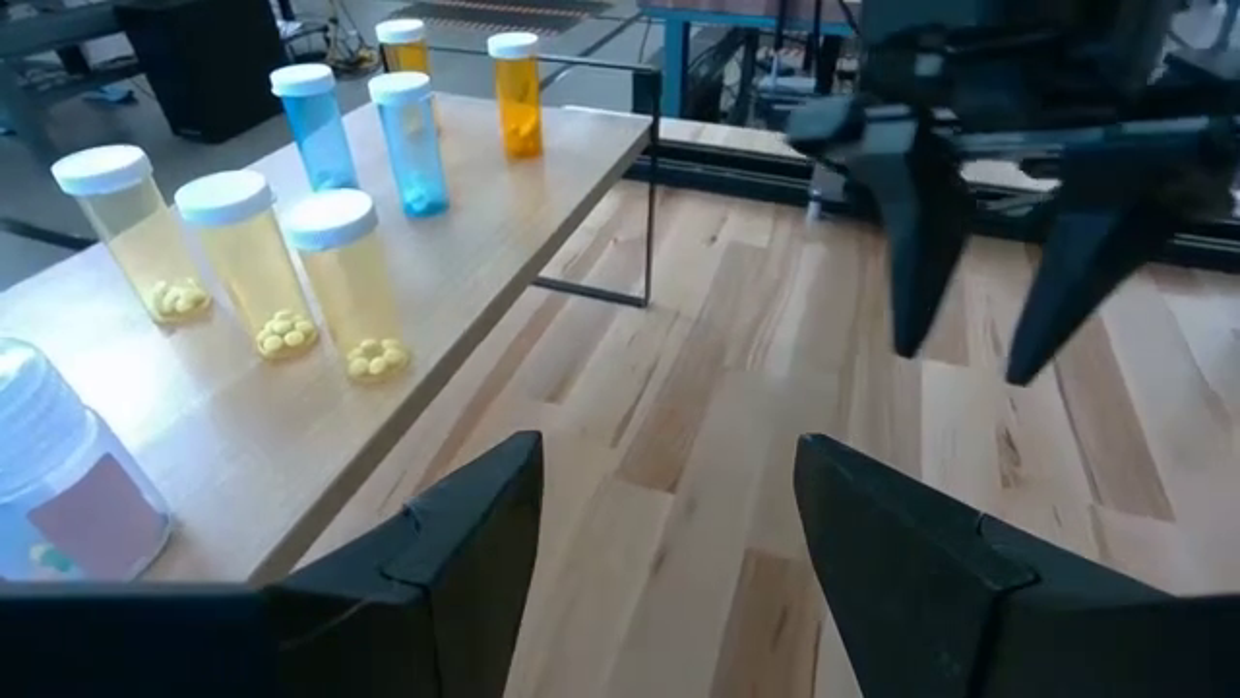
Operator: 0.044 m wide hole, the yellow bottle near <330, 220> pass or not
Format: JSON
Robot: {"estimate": true}
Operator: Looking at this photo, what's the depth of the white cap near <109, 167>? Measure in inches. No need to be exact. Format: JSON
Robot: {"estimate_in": 8}
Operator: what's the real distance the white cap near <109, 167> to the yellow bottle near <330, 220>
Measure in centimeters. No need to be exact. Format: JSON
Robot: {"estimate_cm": 10}
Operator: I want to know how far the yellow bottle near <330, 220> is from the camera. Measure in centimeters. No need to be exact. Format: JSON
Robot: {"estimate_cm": 18}
